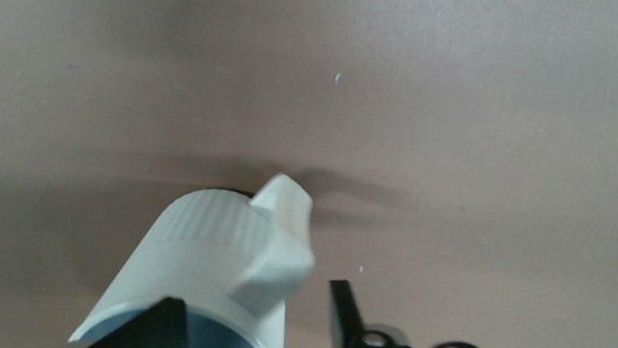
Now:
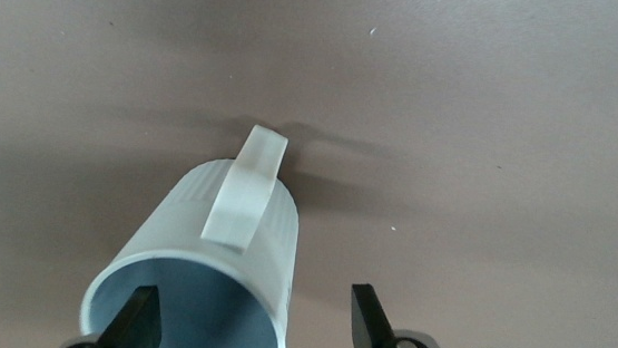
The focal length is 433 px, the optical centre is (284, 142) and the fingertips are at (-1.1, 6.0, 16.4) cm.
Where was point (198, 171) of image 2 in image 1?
[184, 202]
